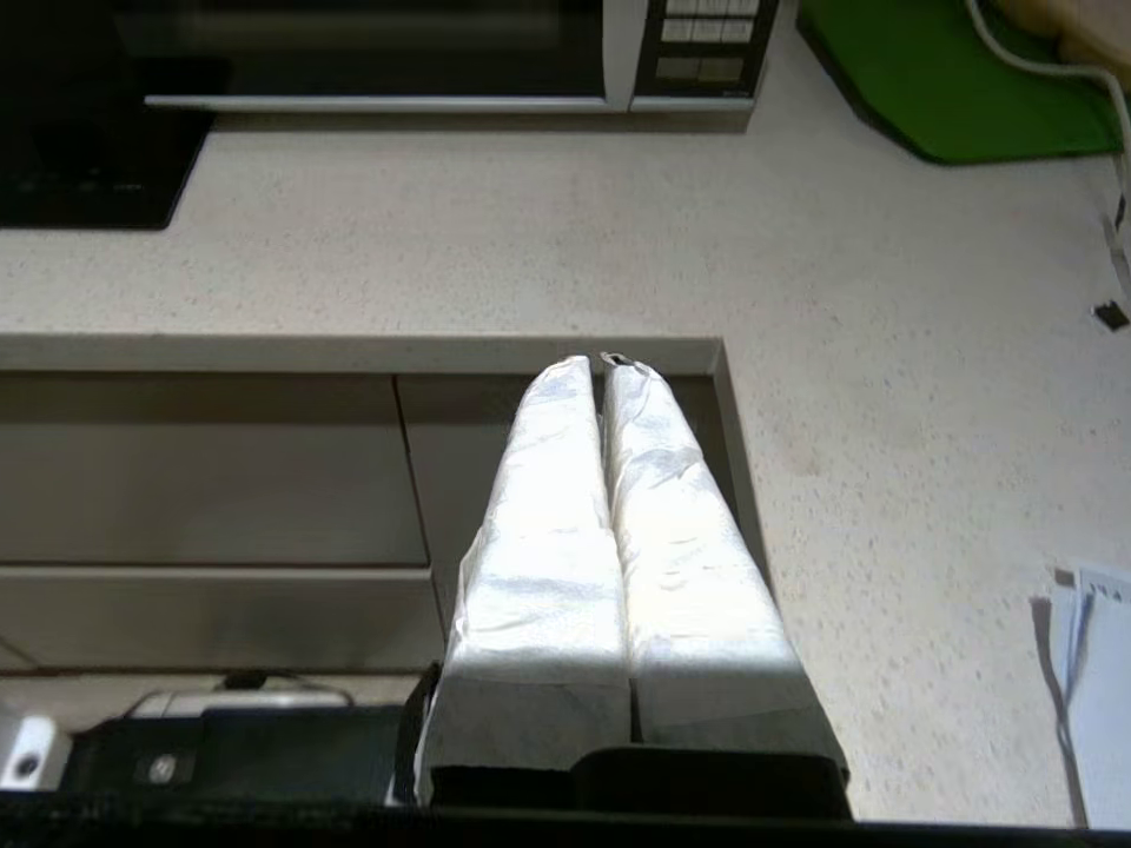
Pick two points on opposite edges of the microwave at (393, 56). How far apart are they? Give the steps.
Actual size ≈ 47.0 cm
Endpoints: (130, 56), (764, 56)
Size in pixels = 764 − 130 = 634 px
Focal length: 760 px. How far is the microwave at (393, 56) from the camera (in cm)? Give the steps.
Distance from the camera = focal length × actual size ÷ size in pixels = 760 × 47.0 ÷ 634 = 56.3 cm
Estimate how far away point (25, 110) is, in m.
0.651
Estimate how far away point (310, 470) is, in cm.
64.9
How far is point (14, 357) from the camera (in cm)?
50.7
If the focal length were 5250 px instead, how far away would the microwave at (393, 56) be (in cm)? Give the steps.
Distance from the camera = focal length × actual size ÷ size in pixels = 5250 × 47.0 ÷ 634 = 389.2 cm
